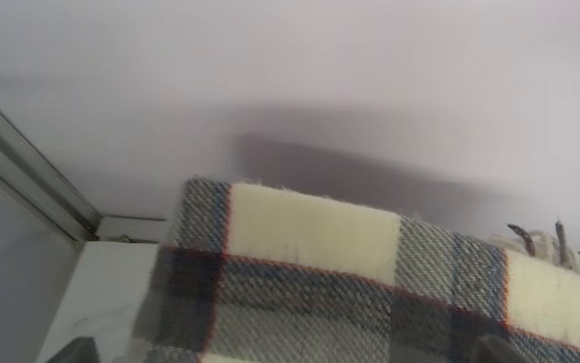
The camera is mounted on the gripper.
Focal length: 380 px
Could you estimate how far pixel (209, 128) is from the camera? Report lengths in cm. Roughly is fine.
29cm

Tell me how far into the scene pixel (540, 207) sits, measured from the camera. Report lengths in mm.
302mm

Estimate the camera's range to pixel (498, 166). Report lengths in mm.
271mm

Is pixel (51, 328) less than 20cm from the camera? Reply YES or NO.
NO

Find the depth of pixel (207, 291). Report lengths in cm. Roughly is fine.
20cm

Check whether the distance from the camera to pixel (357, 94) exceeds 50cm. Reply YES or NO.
NO

